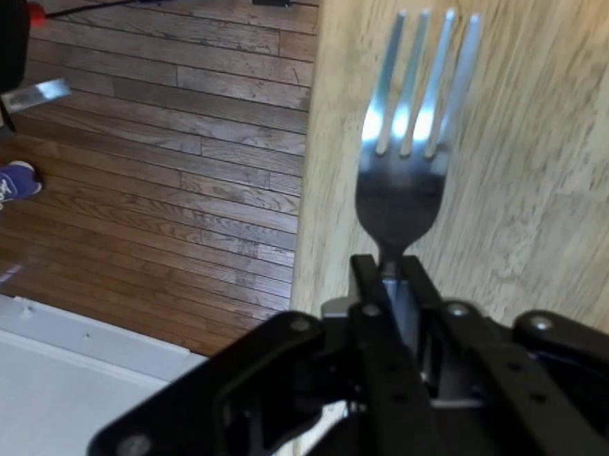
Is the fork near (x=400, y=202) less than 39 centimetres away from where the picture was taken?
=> Yes
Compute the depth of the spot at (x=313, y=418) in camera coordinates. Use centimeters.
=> 12.3
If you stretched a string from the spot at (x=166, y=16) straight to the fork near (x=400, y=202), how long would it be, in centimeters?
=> 122.9
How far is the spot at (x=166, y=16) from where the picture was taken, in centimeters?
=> 121.8
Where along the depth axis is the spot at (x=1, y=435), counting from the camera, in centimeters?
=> 157.5
